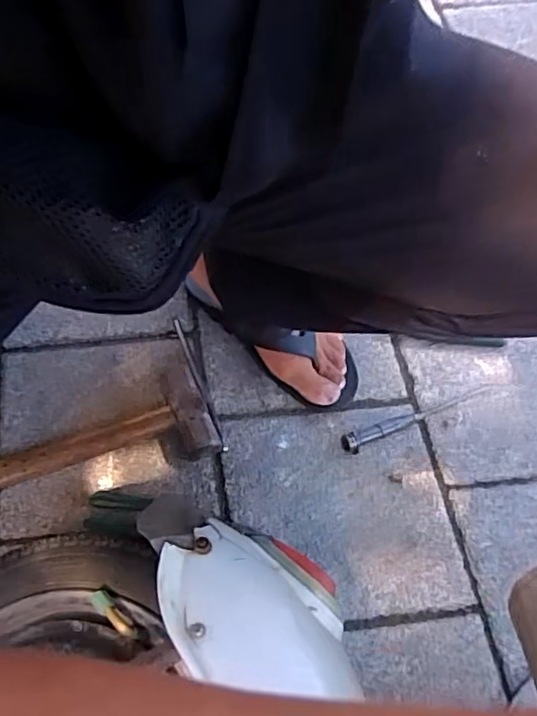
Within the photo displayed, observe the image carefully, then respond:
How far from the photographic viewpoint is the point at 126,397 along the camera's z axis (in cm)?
71.5

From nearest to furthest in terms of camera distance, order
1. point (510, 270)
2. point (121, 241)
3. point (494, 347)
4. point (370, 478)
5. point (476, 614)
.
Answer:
point (121, 241)
point (510, 270)
point (476, 614)
point (370, 478)
point (494, 347)

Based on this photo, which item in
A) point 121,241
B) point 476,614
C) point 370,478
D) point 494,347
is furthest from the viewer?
point 494,347

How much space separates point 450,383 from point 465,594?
0.835ft

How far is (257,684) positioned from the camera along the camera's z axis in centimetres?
35.8

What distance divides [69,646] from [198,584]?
0.11m

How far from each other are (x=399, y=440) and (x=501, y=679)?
10.47 inches

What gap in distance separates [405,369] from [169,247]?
0.54 meters

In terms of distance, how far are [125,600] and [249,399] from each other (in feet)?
1.15

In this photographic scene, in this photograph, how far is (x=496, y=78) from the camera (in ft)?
1.38

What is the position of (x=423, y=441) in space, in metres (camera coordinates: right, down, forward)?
(0.176, 0.099, 0.731)

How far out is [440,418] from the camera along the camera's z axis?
2.460 feet

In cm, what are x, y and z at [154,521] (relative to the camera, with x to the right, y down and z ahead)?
(-8.8, 12.6, 45.1)

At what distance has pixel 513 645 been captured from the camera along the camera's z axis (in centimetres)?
61.2

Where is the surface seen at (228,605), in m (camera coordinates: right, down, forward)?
(-0.026, 0.166, 0.390)

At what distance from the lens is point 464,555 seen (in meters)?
0.66

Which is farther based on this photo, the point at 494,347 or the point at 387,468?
the point at 494,347

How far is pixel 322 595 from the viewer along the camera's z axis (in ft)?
1.36

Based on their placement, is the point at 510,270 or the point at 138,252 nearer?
the point at 138,252

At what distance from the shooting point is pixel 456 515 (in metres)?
0.69

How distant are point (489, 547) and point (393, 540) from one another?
9.9cm

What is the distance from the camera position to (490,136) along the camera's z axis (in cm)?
41.2

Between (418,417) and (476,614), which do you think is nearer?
(476,614)
